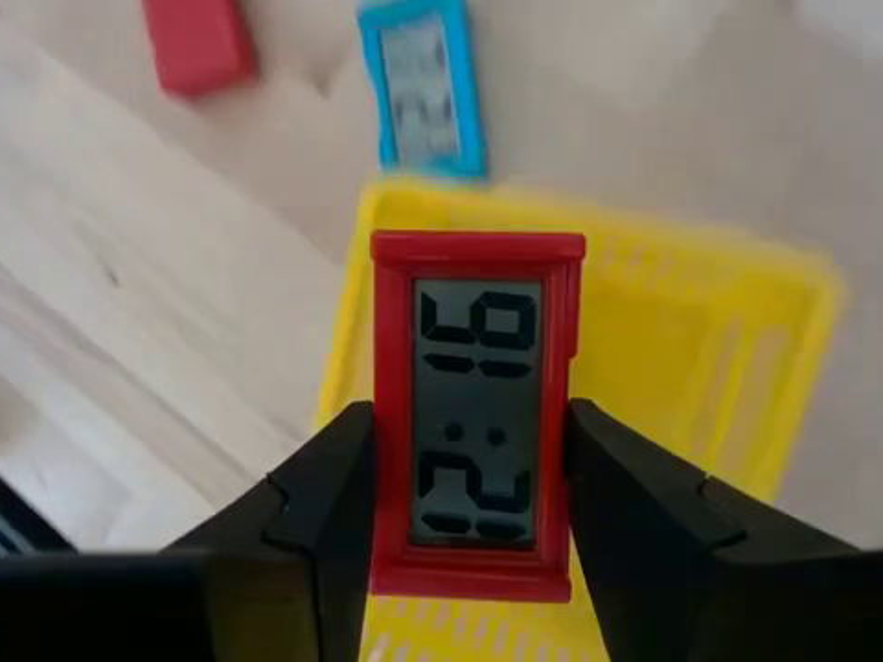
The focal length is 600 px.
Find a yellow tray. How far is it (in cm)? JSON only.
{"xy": [692, 365], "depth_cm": 18.7}
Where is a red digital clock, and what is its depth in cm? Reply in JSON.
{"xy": [477, 287], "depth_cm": 9.7}
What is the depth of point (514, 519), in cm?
9.9
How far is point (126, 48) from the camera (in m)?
0.240
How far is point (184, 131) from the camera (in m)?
0.235
